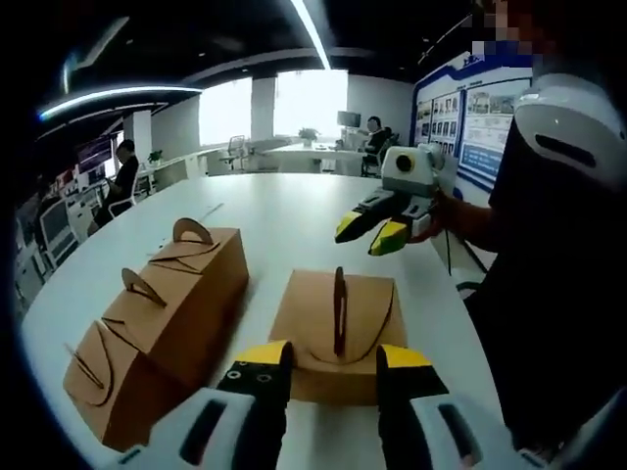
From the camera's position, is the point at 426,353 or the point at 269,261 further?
the point at 269,261

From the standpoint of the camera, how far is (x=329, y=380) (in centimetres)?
11.6

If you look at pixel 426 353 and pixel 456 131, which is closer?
pixel 426 353

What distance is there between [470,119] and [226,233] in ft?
7.563

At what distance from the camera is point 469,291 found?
0.417 meters

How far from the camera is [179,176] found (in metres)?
2.953

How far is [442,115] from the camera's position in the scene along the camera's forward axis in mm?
1989

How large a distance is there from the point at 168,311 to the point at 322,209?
1.517 ft

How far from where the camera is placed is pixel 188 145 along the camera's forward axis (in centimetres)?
372.5

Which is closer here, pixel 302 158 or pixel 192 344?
pixel 192 344

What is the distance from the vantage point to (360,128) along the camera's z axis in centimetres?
364.4

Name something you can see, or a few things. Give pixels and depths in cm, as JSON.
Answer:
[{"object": "single paper box", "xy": [336, 332], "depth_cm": 12.5}]

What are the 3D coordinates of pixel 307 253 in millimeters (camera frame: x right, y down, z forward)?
(-40, 1, 363)

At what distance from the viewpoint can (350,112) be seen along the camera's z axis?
3.419 meters

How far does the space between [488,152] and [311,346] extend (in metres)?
1.996

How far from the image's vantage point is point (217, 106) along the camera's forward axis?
333.3 centimetres

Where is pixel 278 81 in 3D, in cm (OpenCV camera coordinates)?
(-106.9, -356.6, 311.7)

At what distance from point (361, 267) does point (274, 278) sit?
5.41 inches
